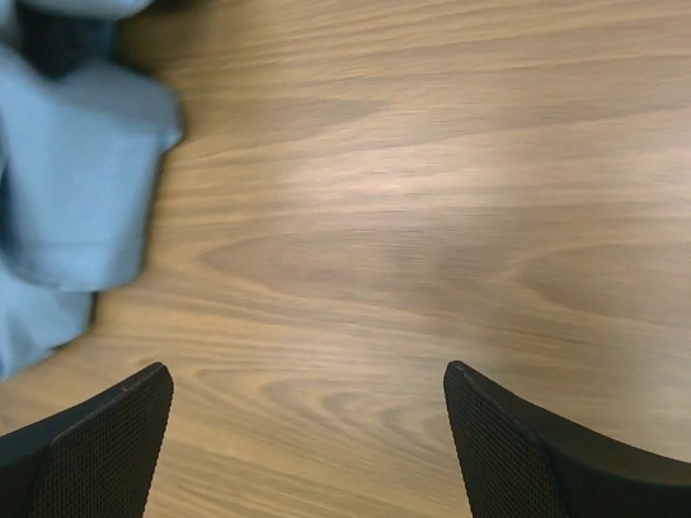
Operator: State whether the gripper appears to the left or right of the cloth at (43, 139) in the photo.
Robot: Right
Operator: Would the gripper's fingertips be past the cloth at (43, 139) after a 20 cm push forward? (yes/no)
Robot: Yes
